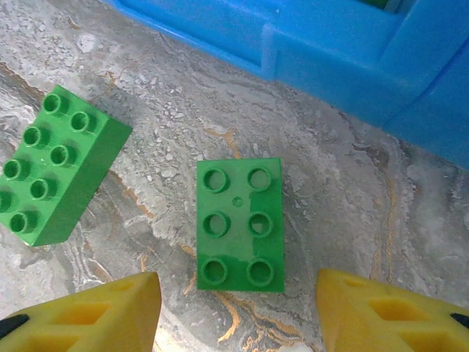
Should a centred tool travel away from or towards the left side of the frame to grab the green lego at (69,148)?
towards

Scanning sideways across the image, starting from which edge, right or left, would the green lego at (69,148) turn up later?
right

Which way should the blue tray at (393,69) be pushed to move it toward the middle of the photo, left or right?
left

